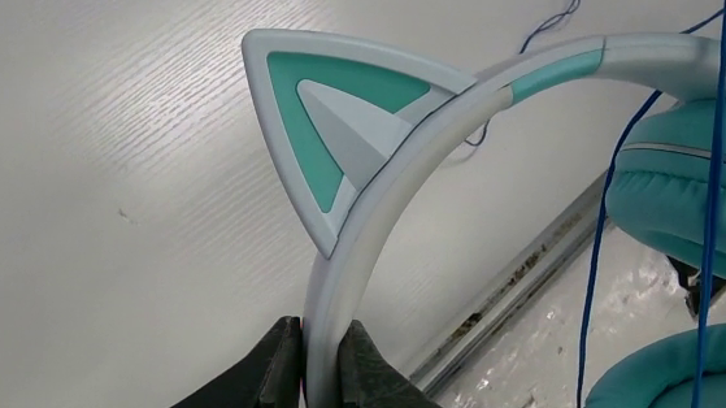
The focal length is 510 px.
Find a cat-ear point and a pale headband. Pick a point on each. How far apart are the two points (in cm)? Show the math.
Cat-ear point: pixel (330, 117), depth ≈ 11.2 cm
Pale headband: pixel (369, 233), depth ≈ 11.7 cm
Difference in the image plane ≈ 2.7 cm
Depth difference = 11.7 - 11.2 = 0.5 cm
Straight-line distance = sqrt(difference in the image plane^2 + depth difference^2) = sqrt(2.7^2 + 0.5^2) = 2.7 cm
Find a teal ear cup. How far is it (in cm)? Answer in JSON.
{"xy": [687, 200], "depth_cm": 12.8}
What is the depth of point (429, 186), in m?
0.354
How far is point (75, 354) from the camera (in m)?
0.291
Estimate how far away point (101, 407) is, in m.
0.294
